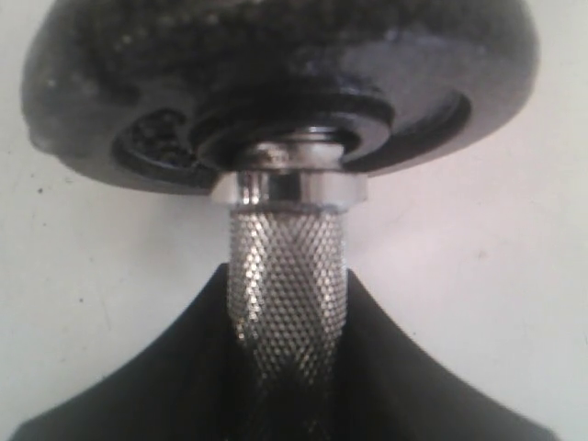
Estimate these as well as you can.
Tell me how far into the scene the surface at (319, 310) sits, measured from the camera. Give it in meters. Number only.
Answer:
0.082
What is the distance between the camera and the knurled bar near (287, 277)? Give it in meters. Number only.
Answer:
0.081
I'm wondering how far the knurled bar near (287, 277) is from the collar near (289, 188). Give it in meters. Number only.
Answer:
0.016
Depth estimate for the collar near (289, 188), please. Give it in meters. Number only.
Answer:
0.077
The surface at (371, 315) is how far from the camera? Give it in meters. Number only.
Answer:
0.093
Tell me the distance between the camera and the surface at (560, 365). Give it in meters. Number only.
Answer:
0.210
In terms of depth, which comes first from the camera: the surface at (439, 333) or the surface at (55, 344)?
Answer:
surface at (55, 344)
